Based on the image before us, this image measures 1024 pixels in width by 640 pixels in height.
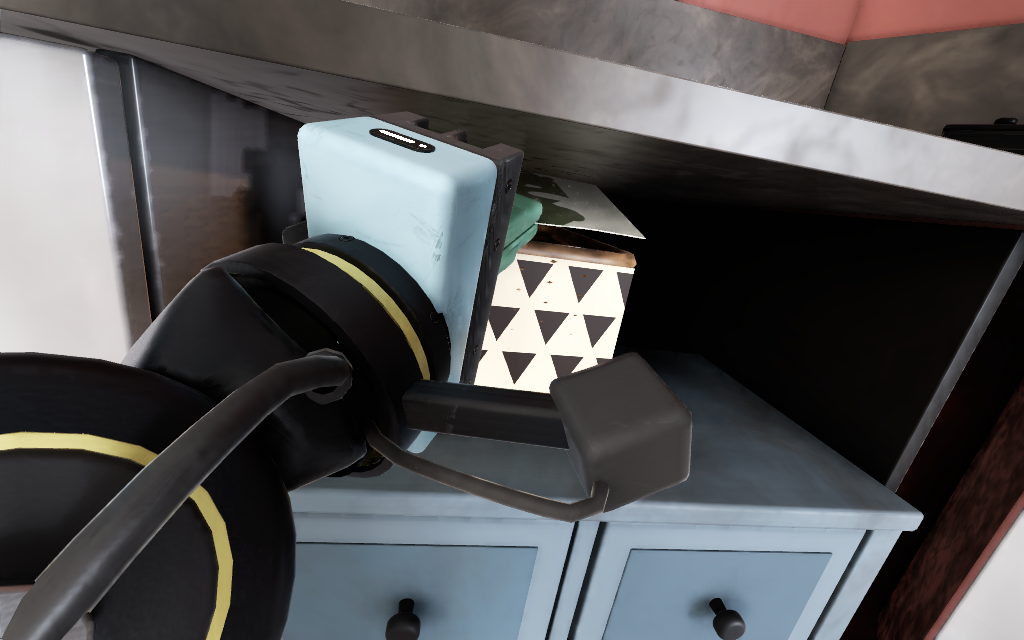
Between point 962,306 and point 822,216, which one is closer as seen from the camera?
point 962,306

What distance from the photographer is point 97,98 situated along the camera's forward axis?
16.4 cm

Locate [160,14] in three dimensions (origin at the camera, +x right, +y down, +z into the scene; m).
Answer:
(-0.125, -0.108, 0.140)

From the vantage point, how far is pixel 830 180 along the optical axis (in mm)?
207

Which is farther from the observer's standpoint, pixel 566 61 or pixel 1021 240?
pixel 1021 240

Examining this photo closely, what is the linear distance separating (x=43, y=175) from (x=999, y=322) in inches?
44.34

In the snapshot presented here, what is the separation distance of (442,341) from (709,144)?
5.98 inches

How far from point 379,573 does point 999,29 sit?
111.6 centimetres

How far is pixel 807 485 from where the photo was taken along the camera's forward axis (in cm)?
30.9

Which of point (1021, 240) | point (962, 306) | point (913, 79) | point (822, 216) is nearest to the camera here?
point (1021, 240)

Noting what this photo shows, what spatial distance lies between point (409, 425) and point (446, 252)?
1.76 inches

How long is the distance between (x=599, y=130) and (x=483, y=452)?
219 mm

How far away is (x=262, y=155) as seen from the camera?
29.6 centimetres

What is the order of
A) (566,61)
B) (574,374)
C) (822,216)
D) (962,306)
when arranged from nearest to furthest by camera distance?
(574,374) → (566,61) → (962,306) → (822,216)

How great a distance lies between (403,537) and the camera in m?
0.255

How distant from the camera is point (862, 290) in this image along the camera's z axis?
36.7 cm

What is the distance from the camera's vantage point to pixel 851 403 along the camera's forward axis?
0.365m

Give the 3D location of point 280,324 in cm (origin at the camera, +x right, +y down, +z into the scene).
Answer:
(-4.9, 0.1, 8.4)

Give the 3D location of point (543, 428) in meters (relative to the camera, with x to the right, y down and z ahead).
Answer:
(0.007, 0.025, 0.089)

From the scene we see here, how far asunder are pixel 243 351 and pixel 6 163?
0.655 ft

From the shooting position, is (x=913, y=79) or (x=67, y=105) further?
(x=913, y=79)

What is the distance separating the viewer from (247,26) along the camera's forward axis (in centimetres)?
14.4

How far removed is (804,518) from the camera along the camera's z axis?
11.11 inches
